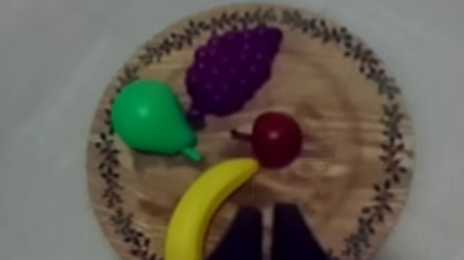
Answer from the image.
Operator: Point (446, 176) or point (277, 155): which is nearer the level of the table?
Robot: Point (446, 176)
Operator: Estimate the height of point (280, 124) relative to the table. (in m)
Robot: 0.043m
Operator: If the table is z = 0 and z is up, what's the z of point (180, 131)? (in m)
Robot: 0.031m
